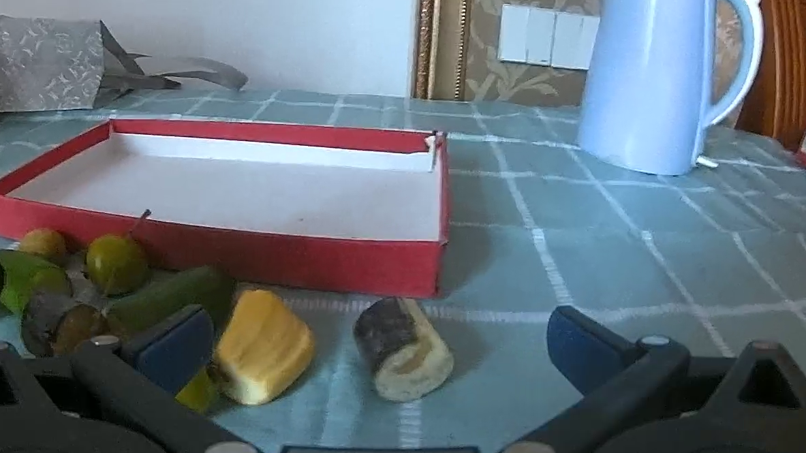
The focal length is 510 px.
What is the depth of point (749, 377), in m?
0.064
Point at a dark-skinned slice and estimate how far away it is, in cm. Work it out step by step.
Pixel: (403, 357)
Endpoints: (367, 368), (435, 328)
Apparent span = √((435 - 367)² + (368 - 328)²) = 79 px
True span ≈ 3.2 cm
Distance from the camera = focal length · true span / apparent span = 510 · 3.2 / 79 = 20.7 cm
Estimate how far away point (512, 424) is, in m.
0.189
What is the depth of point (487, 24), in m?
0.742
